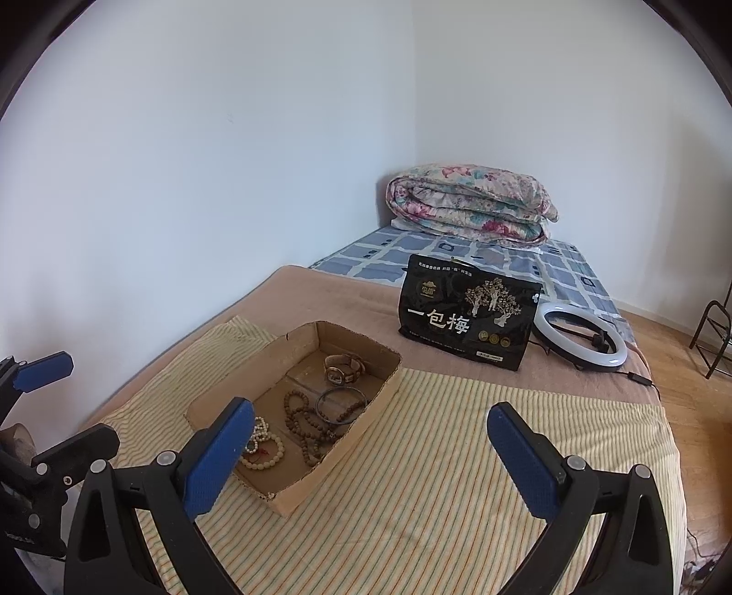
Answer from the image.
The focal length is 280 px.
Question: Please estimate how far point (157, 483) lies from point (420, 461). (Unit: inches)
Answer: Around 12.3 in.

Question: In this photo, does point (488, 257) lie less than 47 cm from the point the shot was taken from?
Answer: No

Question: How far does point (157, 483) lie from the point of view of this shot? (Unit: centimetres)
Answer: That's 5.1 cm.

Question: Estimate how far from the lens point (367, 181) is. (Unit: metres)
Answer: I'd say 1.105 m.

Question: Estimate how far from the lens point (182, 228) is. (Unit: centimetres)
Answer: 47.4 cm or so.

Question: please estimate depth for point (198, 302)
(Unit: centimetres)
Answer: Roughly 56.0 cm from the viewpoint.

